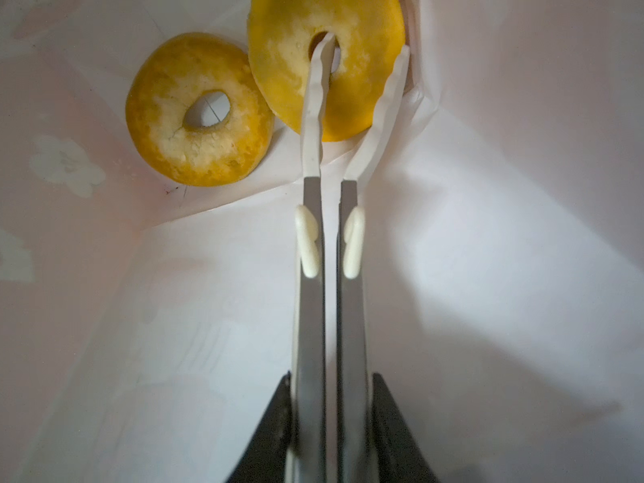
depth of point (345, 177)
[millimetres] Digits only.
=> 110
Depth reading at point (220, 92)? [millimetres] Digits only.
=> 165
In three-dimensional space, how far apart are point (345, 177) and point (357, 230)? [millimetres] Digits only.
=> 28
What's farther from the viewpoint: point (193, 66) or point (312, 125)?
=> point (193, 66)
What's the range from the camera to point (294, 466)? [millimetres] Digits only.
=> 73
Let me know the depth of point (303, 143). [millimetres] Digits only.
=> 115
